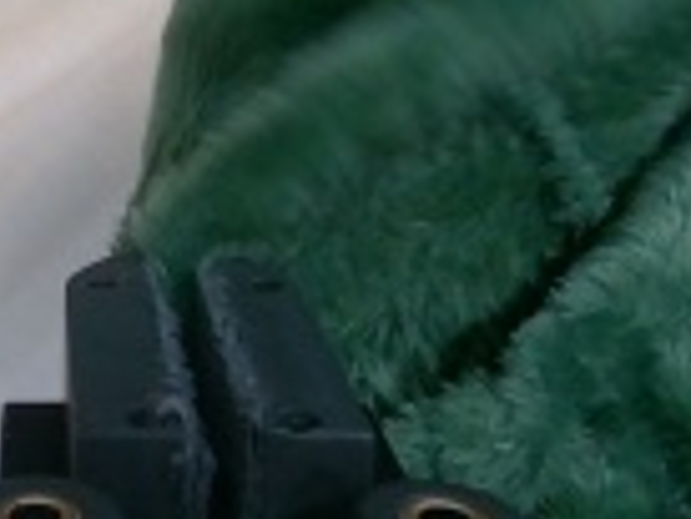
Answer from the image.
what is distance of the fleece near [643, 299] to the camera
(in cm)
Somewhere near 12.9 cm.

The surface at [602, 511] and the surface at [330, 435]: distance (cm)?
Around 5.5 cm.

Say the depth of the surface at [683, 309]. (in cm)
Around 13.1 cm.

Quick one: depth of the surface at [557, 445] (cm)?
Somewhere near 12.7 cm.

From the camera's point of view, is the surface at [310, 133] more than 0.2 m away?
no

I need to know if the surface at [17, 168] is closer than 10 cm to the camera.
no

